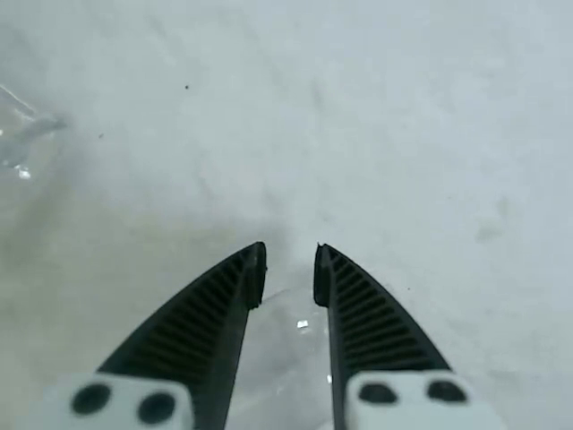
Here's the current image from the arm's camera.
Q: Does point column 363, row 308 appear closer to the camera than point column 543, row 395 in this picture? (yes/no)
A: yes
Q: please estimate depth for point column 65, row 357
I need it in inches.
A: Somewhere near 6.6 inches.
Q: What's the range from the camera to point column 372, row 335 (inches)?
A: Approximately 3.8 inches.
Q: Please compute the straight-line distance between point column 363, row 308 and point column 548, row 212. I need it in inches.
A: Straight line: 4.3 inches.
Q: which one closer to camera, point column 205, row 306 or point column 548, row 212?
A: Point column 205, row 306 is closer to the camera.
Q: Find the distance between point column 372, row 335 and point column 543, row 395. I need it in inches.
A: Just about 5.3 inches.
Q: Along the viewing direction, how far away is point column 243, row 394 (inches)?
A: Roughly 6.8 inches.
